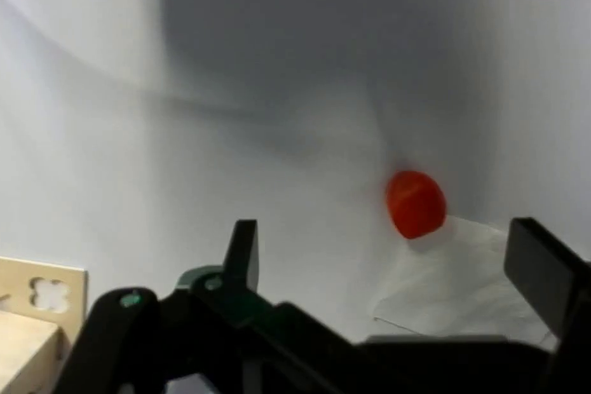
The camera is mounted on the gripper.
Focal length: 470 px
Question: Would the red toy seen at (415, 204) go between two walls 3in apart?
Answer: yep

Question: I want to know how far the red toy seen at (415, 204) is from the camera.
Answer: 39.8cm

